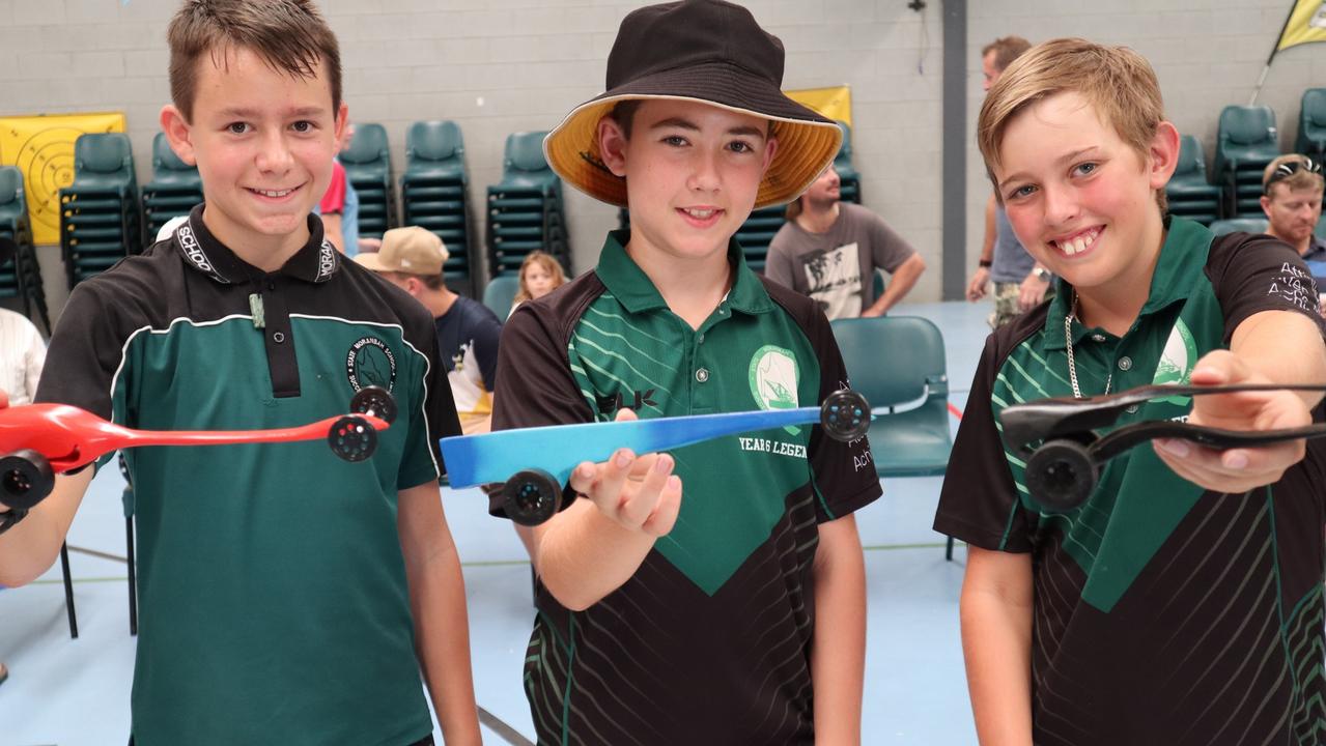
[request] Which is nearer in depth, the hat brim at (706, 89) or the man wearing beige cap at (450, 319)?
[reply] the hat brim
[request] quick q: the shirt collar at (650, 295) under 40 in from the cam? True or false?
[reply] false
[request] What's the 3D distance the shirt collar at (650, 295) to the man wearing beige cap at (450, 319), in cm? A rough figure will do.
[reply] 221 cm
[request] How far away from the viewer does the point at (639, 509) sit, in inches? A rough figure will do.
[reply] 64 in
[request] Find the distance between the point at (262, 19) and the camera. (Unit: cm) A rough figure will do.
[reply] 181 cm
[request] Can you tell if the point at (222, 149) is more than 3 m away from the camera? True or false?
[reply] false
